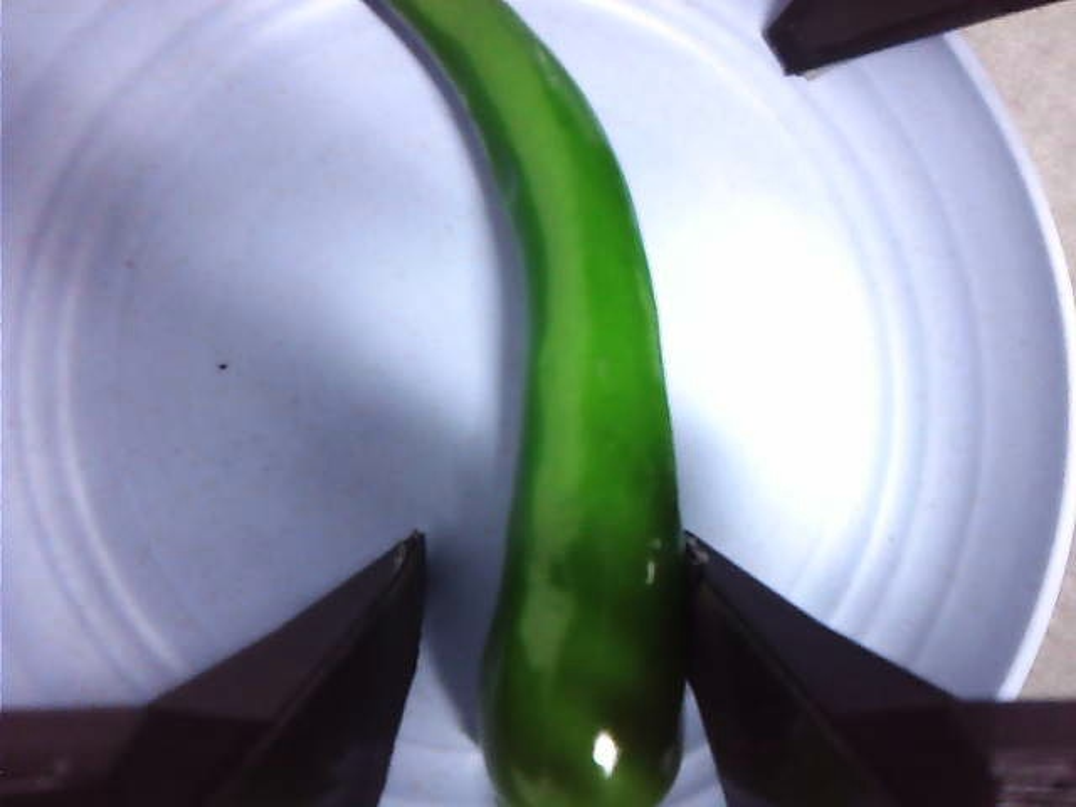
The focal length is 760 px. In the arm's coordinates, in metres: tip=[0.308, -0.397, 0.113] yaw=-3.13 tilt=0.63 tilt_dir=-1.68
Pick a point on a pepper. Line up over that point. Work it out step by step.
Pepper: at (590, 471)
Where the gripper would land: (550, 558)
Gap right in the image ≈ 0.004 m
Gap up in the image ≈ 0.012 m
Image right, in the arm's axes = (cos(yaw), sin(yaw)) = (cos(-3.13), sin(-3.13)) = (-1.000, -0.012)
Image up, in the arm's axes = (-sin(yaw), cos(yaw)) = (0.012, -1.000)
Move = gap right * image right + gap up * image up = 0.004 * (-1.000, -0.012) + 0.012 * (0.012, -1.000) = (-0.004, -0.012) m
Goal = tip + move = (0.308, -0.397) + (-0.004, -0.012) = (0.304, -0.409) m
Length of the move = sqrt((-0.004)^2 + (-0.012)^2) = 0.013 m
Lined up to begin with (within 0.02 m)? 0.013 < 0.02, so yes
